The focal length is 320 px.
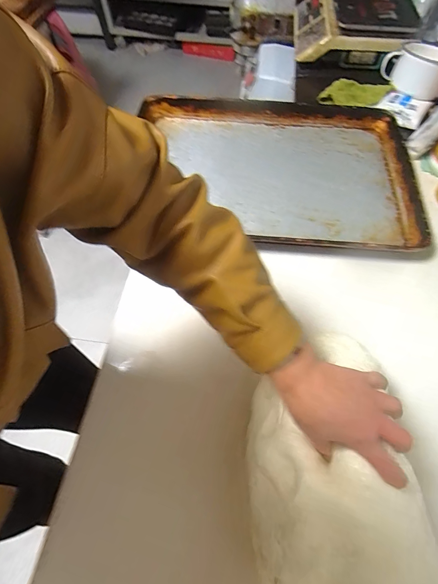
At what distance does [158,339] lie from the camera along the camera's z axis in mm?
526

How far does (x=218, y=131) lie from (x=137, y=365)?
584 mm

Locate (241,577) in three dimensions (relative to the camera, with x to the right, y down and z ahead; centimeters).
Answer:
(2.8, 35.5, 42.4)

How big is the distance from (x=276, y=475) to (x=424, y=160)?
2.442ft

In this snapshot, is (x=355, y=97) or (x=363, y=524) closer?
(x=363, y=524)

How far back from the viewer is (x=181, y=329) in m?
0.524

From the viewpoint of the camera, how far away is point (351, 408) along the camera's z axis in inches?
12.16

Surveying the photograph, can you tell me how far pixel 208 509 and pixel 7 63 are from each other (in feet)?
1.738

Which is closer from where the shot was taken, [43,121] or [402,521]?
[43,121]

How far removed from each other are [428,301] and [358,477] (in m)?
0.368

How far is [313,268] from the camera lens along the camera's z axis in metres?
0.590

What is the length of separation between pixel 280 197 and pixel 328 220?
112 millimetres

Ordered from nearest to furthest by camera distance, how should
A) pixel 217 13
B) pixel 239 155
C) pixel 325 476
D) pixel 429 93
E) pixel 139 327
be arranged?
1. pixel 325 476
2. pixel 139 327
3. pixel 239 155
4. pixel 429 93
5. pixel 217 13

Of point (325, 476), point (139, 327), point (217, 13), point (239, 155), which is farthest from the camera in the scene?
point (217, 13)

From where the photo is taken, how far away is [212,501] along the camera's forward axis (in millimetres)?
472

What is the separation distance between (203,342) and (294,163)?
47.9 centimetres

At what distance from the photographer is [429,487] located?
44.2 centimetres

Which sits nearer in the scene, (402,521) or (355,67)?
(402,521)

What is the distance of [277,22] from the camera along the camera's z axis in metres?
1.275

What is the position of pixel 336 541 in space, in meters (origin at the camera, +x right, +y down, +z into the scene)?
(0.111, 0.235, 0.316)

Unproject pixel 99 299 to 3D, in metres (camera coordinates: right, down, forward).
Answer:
(-0.556, 0.028, 1.503)

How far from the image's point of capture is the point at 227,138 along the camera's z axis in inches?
29.82

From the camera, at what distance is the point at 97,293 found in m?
1.505
